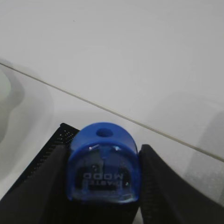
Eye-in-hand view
> Give me the width of the blue sharpener seen at <103, 161>, please. Answer in a sentence.
Width-wise, the blue sharpener seen at <103, 161> comes in at 31 mm.
> distance camera the blue sharpener seen at <103, 161>
Answer in a sentence.
The blue sharpener seen at <103, 161> is at a depth of 99 mm.
